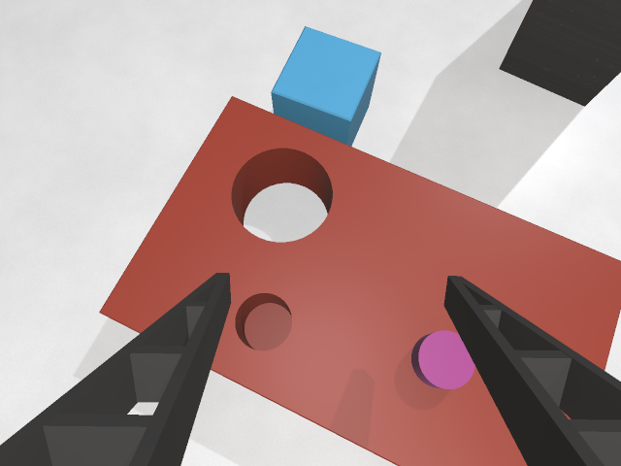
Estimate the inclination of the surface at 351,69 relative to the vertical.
90 degrees
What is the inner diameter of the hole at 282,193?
44 millimetres
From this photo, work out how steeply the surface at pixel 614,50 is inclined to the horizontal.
90 degrees
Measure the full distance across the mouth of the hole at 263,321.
23 millimetres
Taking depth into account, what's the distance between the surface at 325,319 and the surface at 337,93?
99 millimetres
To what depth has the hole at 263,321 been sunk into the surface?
27 millimetres
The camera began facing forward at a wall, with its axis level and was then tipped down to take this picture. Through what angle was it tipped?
73 degrees
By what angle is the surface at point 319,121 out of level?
90 degrees
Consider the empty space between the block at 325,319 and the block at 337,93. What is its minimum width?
6 millimetres
